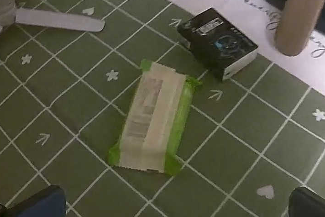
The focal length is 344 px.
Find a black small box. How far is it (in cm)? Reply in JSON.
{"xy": [217, 47], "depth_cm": 33.4}
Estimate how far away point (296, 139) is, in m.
0.31
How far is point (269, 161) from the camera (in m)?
0.30
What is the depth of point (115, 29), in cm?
38.8
